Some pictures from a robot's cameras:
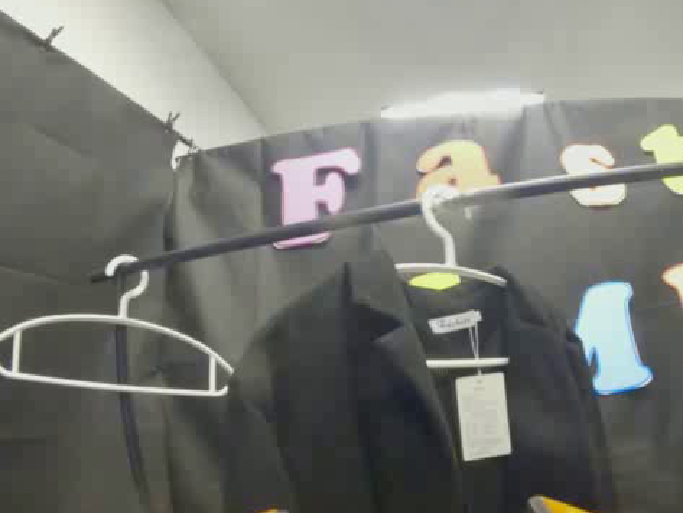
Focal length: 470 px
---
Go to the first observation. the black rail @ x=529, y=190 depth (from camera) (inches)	18.1
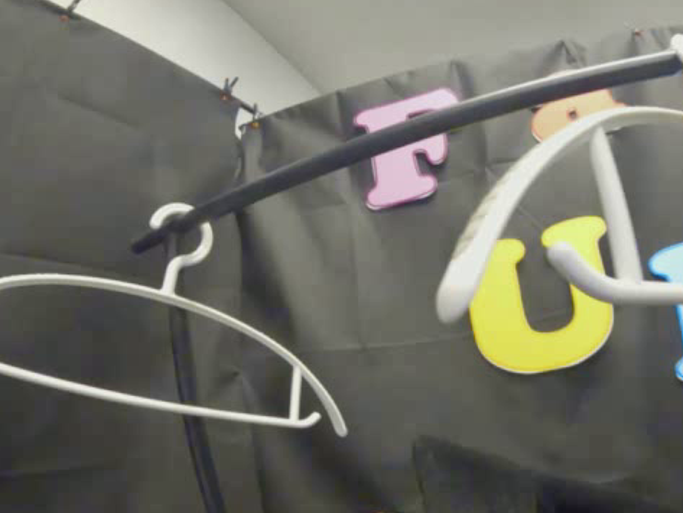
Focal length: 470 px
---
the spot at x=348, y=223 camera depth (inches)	45.0
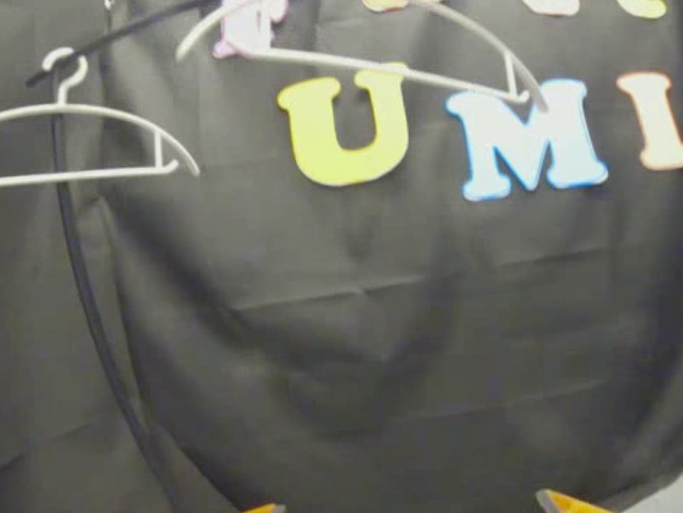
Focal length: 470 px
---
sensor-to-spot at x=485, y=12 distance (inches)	39.4
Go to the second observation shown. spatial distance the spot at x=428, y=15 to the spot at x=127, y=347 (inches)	95.5
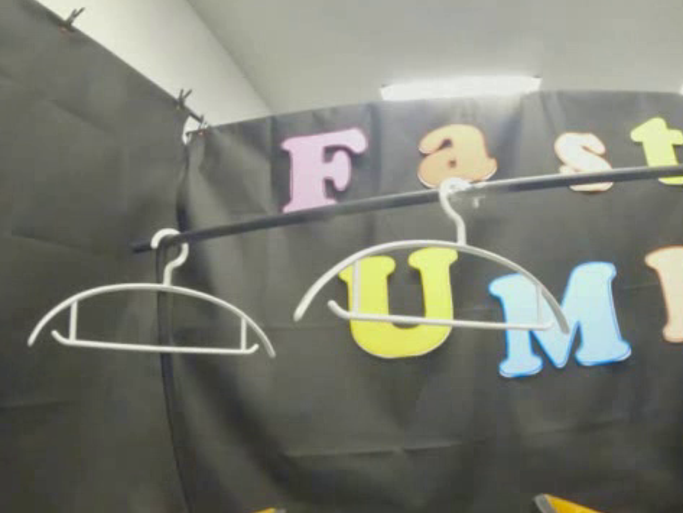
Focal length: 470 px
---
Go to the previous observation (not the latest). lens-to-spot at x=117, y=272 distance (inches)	44.2
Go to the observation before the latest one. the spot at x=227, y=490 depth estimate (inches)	44.0
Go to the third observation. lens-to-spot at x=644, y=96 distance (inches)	34.9
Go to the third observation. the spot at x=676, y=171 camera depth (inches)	35.0
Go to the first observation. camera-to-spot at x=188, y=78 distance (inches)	88.7
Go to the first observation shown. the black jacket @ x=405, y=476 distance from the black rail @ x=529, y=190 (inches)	13.6
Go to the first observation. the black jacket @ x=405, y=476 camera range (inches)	12.2
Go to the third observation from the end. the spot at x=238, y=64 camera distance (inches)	80.4
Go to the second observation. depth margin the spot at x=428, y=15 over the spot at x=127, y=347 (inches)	57.0
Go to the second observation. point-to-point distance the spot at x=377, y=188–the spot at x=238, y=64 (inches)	54.4
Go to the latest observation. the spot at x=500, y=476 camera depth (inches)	36.4
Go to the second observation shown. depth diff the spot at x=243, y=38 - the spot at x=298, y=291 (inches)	39.8
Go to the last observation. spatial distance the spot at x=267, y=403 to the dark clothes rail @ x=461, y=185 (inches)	34.7
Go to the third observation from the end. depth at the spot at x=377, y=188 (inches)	45.4
